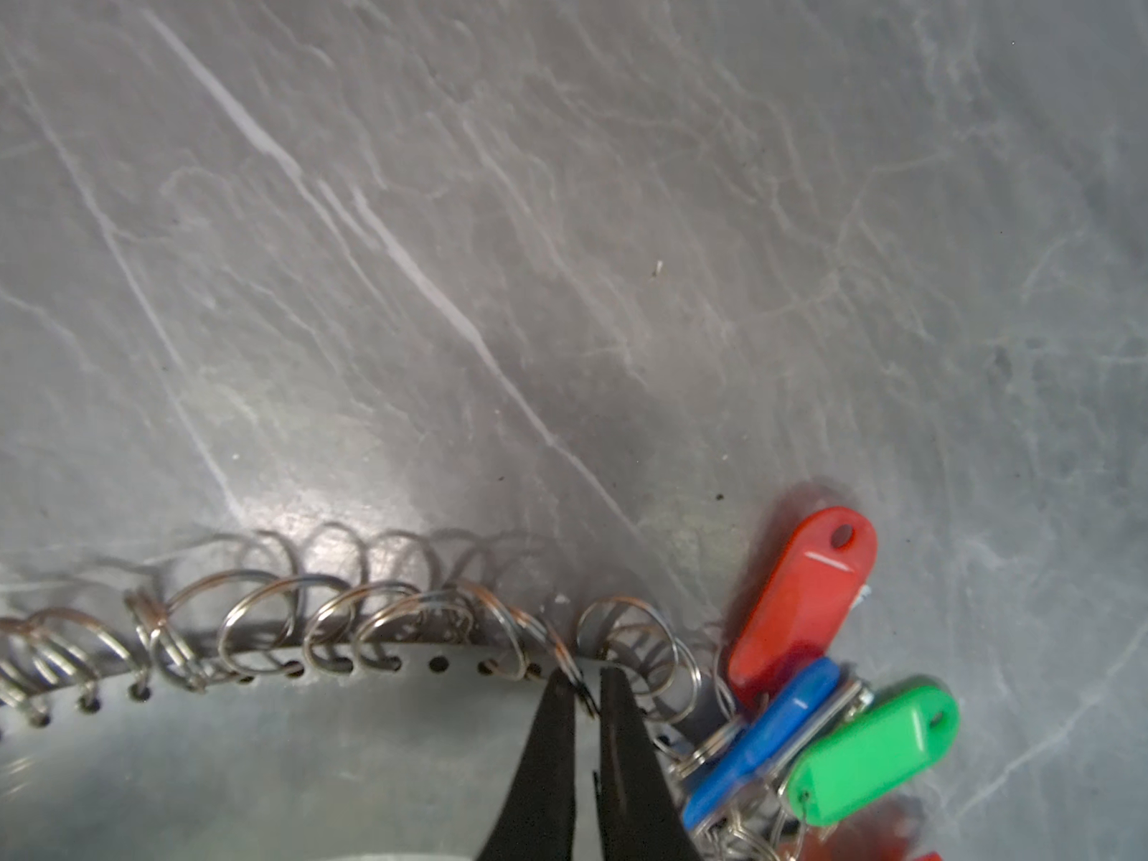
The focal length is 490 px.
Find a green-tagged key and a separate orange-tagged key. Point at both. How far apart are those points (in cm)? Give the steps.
Green-tagged key: pixel (896, 740), depth ≈ 11.8 cm
Separate orange-tagged key: pixel (819, 575), depth ≈ 11.0 cm
Offset across the image ≈ 4.6 cm
Depth offset = 11.8 − 11.0 = 0.8 cm
Total distance = √(offset across the image² + depth offset²) = √(4.6² + 0.8²) = 4.7 cm
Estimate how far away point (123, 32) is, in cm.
8.1
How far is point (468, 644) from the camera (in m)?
0.105
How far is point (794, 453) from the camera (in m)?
0.108
